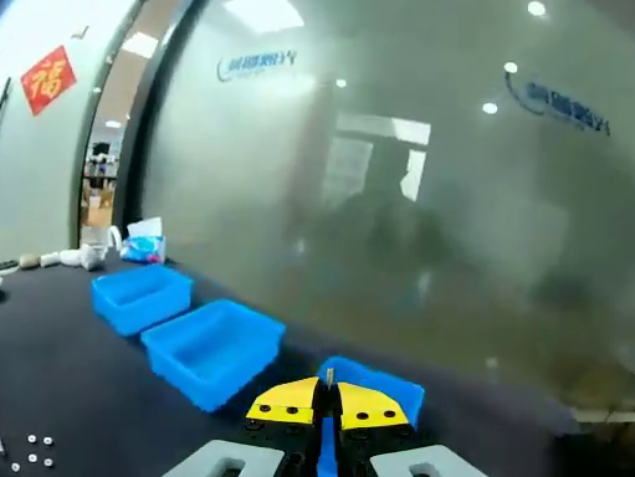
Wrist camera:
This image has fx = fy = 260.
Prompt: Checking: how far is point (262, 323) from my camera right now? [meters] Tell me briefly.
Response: Point (262, 323) sits about 0.353m away.

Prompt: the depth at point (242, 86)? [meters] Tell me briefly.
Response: Roughly 0.521m.

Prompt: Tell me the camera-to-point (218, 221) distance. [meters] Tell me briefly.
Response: I'd estimate 0.566m.

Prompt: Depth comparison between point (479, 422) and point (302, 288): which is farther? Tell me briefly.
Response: Point (302, 288) is the more distant one.

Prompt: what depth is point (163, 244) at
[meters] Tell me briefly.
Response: Looks like 0.572m.

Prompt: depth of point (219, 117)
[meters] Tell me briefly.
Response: Close to 0.552m.

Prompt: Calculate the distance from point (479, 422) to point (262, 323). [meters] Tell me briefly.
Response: My estimate is 0.343m.

